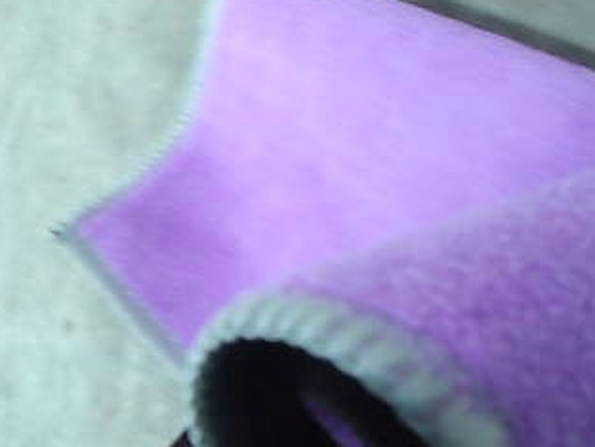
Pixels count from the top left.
Input: Estimate the real-world distance between the point at (508, 245) and the point at (397, 203).
Options: 101 millimeters | 192 millimeters
Output: 101 millimeters
Input: Quick one: the point at (102, 33) or the point at (521, 421), which is farther out from the camera?
Options: the point at (102, 33) | the point at (521, 421)
Output: the point at (102, 33)
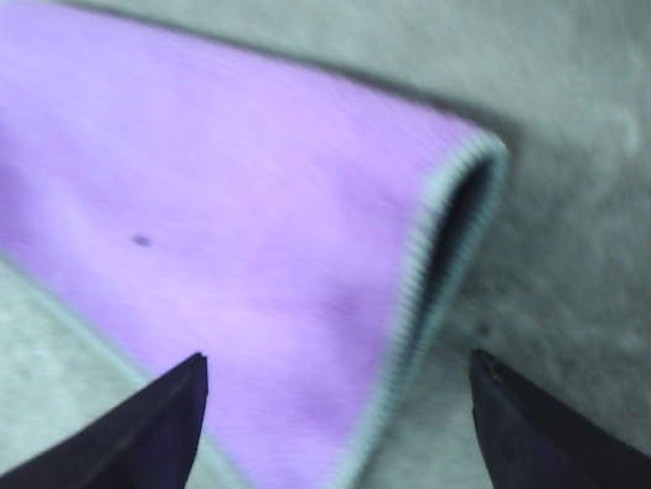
Input: Estimate the real-world distance between the point at (602, 462) and the point at (155, 444).
Options: 48 millimeters | 69 millimeters | 33 millimeters
Output: 69 millimeters
Input: Quick one: the point at (89, 175) or the point at (464, 233), which is farther out from the camera?
Options: the point at (89, 175) | the point at (464, 233)
Output: the point at (89, 175)
